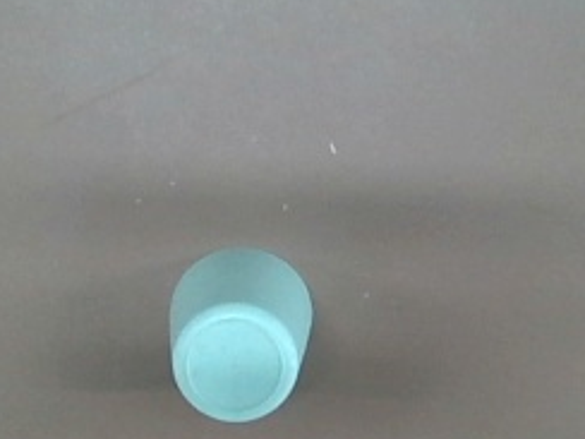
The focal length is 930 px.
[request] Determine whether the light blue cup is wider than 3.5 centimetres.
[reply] yes
